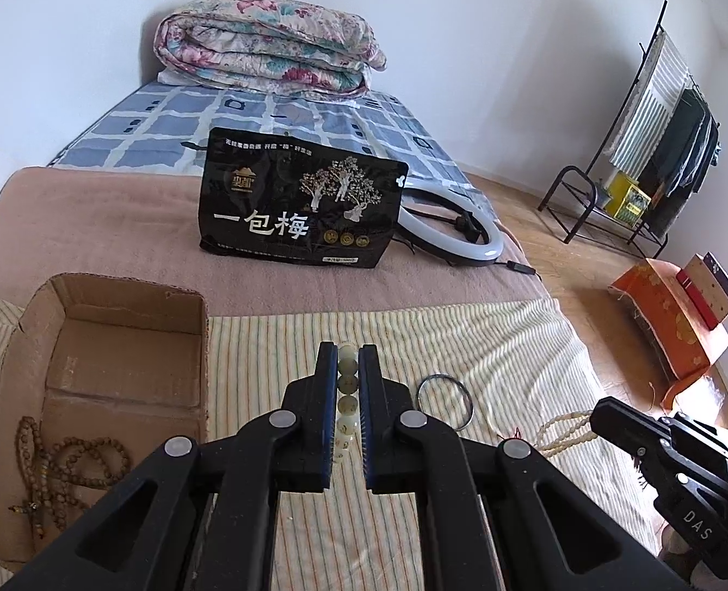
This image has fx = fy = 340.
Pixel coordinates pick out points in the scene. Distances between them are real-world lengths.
Query: Tell me the distance between pixel <489, 100> and pixel <414, 66>.
Result: 47.8 centimetres
Query: distance from camera to pixel <489, 263>?
Result: 54.2 centimetres
Query: What is the true 3D distance from pixel <94, 156> to pixel <555, 305>?
Result: 89.7 centimetres
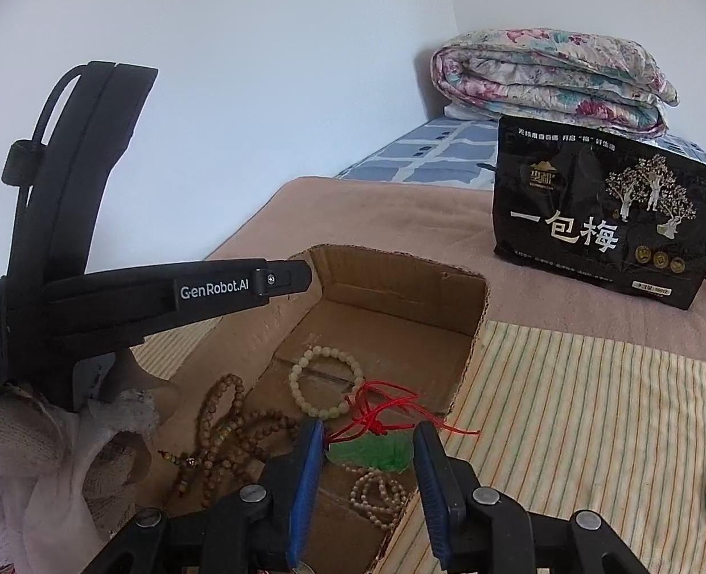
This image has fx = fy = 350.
Query: Tell me the distance between pixel <557, 81> and pixel <362, 336>.
Result: 96.0 centimetres
Query: distance from camera to pixel <244, 360>?
Result: 26.7 centimetres
Query: What is the true 3D distance from pixel <596, 460> to pixel <487, 72>?
Result: 101.9 centimetres
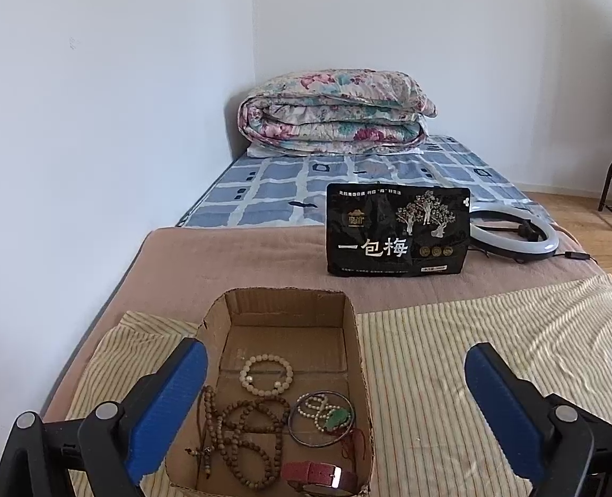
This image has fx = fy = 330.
Query: Tell me the distance between pixel <83, 312> and pixel <324, 58>.
Result: 150.4 centimetres
Query: distance from camera to pixel <282, 163>?
Result: 113.6 centimetres
Query: What is the true 3D distance from pixel <242, 263> to pixel <282, 163>?
Result: 64.7 centimetres
